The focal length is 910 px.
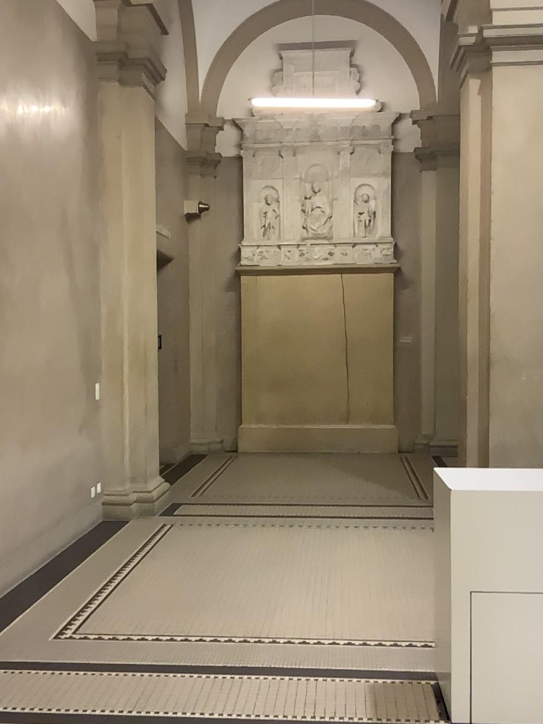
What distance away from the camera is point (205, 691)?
417 cm

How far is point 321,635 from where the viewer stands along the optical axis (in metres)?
4.85

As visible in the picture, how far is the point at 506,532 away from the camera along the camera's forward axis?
147 inches

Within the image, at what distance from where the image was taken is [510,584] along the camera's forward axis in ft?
12.2

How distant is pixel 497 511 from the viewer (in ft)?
12.2

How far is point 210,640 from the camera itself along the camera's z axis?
4821 millimetres
